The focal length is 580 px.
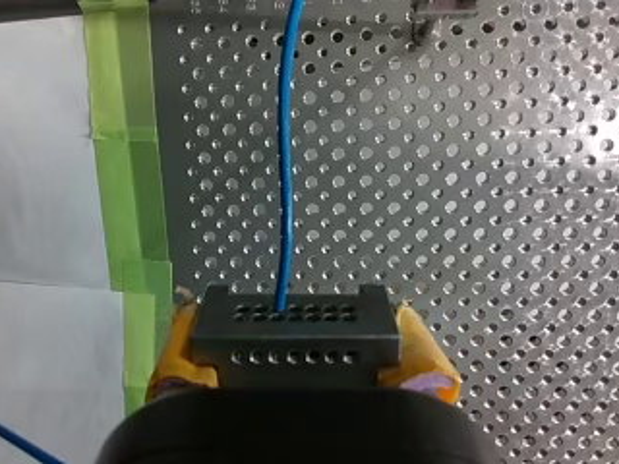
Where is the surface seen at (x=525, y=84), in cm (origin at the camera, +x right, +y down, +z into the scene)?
(14.5, -9.9, 40.3)

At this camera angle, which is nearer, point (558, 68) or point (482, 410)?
point (558, 68)

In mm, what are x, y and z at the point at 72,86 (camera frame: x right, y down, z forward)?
(-177, -109, 433)

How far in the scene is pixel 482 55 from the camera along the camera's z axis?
40.3 centimetres

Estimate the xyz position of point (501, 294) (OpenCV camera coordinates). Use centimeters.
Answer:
(14.0, 4.6, 43.0)

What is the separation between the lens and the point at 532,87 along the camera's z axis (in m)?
0.403

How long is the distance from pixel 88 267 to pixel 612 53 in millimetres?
408

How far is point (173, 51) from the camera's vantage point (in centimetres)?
42.1

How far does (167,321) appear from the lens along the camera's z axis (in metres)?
0.459

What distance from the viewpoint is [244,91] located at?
16.58 inches

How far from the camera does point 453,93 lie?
0.410 m

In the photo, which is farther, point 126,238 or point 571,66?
point 126,238

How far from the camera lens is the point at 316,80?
0.415 metres

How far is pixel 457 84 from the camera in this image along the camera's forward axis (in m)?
0.407

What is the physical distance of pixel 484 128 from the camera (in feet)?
1.347

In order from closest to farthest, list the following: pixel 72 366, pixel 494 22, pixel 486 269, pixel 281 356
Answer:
1. pixel 281 356
2. pixel 494 22
3. pixel 486 269
4. pixel 72 366

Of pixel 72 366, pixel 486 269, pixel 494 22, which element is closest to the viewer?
pixel 494 22

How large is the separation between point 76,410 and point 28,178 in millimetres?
199

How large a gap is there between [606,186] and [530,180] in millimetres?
50

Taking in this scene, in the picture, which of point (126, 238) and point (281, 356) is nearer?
point (281, 356)

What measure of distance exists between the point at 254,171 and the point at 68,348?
0.718ft

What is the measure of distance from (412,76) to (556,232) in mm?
149

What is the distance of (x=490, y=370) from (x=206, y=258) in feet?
0.758
